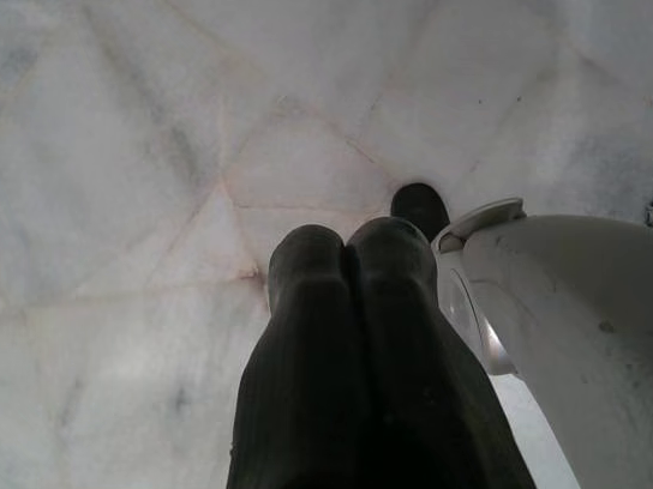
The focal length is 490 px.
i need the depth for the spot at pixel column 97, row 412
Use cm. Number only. 69.6
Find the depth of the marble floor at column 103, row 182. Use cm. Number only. 64.0
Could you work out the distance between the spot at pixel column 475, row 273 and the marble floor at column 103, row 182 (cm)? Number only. 56.4
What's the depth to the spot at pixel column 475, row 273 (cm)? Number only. 22.3
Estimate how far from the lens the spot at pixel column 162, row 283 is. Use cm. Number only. 65.4
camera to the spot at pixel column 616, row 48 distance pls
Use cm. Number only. 56.3
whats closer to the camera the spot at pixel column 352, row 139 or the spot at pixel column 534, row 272 spot at pixel column 534, row 272
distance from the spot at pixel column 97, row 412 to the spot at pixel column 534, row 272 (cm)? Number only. 70.6
